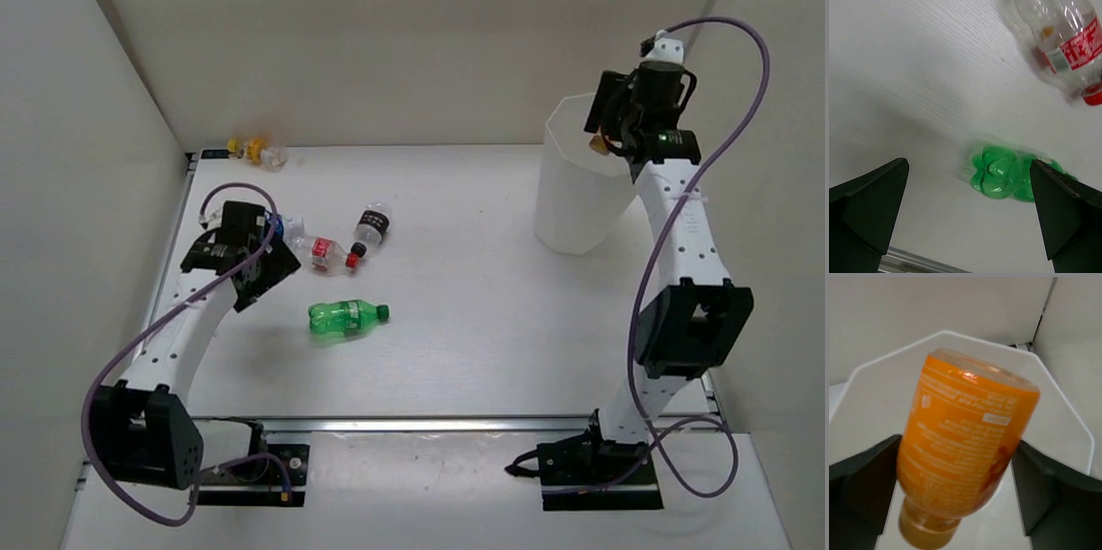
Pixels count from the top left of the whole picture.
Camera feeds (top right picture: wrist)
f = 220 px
Q: quick check: the green bottle located at (1005, 173) left or right of the tool tip
A: Right.
Q: Quick sanity check: is the red-labelled bottle located at (1065, 43) closer than 10 inches to the end effector tips? True or false?
A: True.
Q: Report the distance the green bottle located at (1005, 173) lies ahead of the fingertips along the gripper's heading.
A: 1.6 inches.
